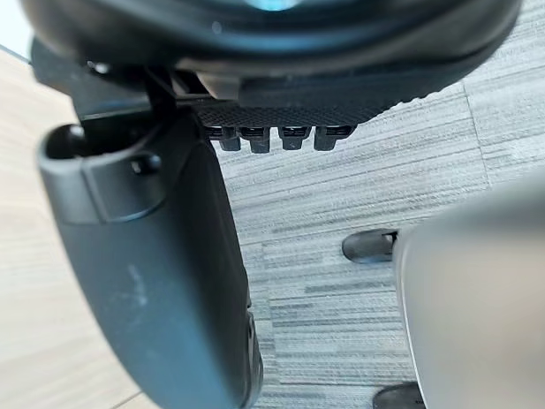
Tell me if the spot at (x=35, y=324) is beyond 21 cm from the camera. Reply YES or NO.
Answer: YES
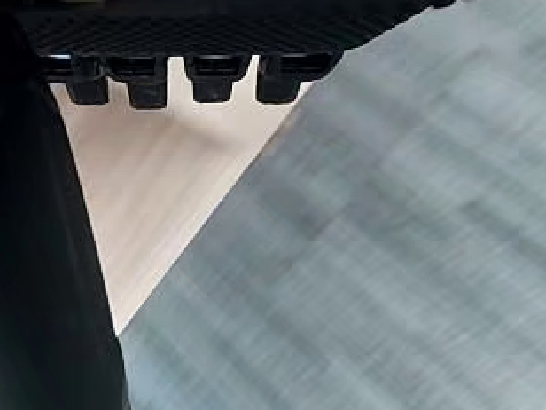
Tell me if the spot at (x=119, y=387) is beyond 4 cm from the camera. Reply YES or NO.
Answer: YES
